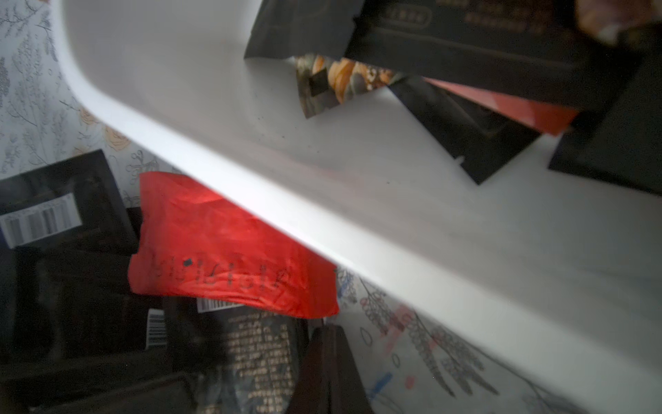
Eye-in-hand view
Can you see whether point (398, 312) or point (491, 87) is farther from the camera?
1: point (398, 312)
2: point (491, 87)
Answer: 1: point (398, 312)
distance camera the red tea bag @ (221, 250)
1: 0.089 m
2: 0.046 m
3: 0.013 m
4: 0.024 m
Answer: 1: 0.089 m
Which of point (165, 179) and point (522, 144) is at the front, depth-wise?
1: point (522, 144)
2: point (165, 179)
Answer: 1: point (522, 144)
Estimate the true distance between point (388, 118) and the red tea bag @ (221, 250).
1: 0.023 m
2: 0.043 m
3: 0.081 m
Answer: 3: 0.081 m
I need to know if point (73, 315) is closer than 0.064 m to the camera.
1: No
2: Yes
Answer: 1: No
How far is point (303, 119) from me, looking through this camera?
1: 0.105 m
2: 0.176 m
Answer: 1: 0.105 m
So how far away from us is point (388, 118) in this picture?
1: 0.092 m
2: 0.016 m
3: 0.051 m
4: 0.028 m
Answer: 1: 0.092 m
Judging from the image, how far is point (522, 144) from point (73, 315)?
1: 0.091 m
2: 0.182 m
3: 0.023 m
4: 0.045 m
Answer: 2: 0.182 m
